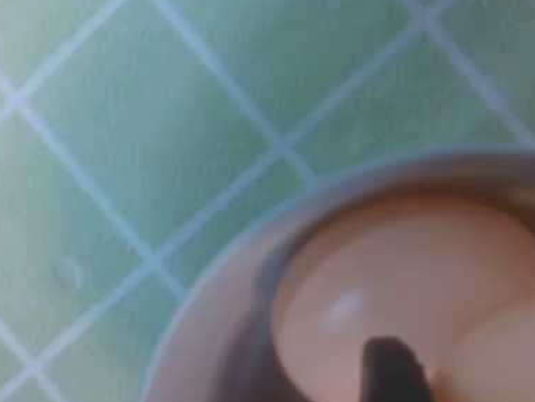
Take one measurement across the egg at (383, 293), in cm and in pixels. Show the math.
Actual size ≈ 5.0 cm
Edge pixels: (280, 360), (504, 215)
Apparent size = sqrt((504 - 280)^2 + (360 - 215)^2) = 267 px
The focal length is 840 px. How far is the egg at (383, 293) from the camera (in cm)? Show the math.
Distance from the camera = focal length * actual size / apparent size = 840 * 5.0 / 267 = 15.7 cm
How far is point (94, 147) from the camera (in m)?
0.198
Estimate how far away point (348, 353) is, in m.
0.152
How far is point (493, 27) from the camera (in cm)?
18.0
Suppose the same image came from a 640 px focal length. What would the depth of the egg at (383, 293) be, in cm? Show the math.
Distance from the camera = focal length * actual size / apparent size = 640 * 5.0 / 267 = 12.0 cm
